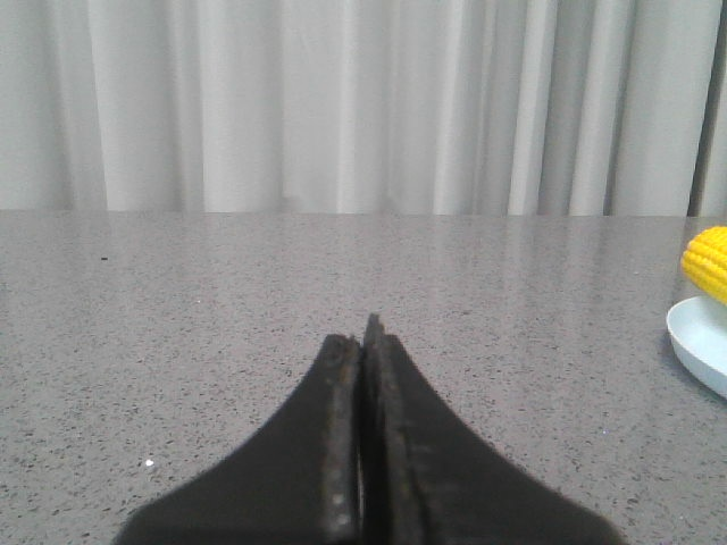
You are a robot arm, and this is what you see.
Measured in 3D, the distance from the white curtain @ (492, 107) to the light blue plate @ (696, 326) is 17.0in.
